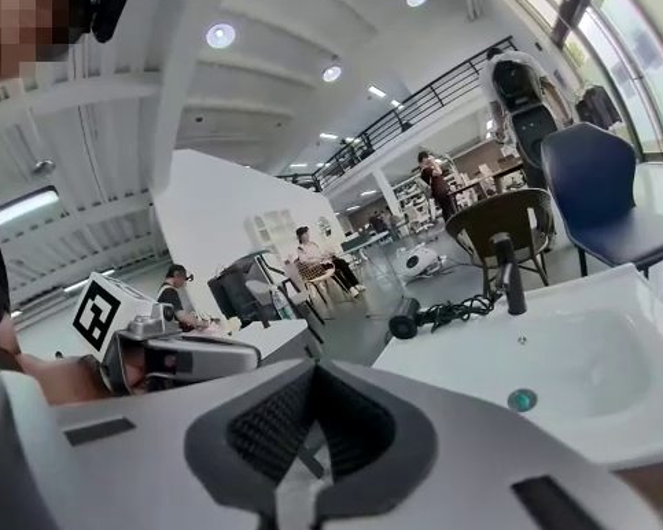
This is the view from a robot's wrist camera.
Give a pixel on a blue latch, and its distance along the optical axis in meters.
No blue latch in view

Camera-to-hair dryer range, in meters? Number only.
0.5

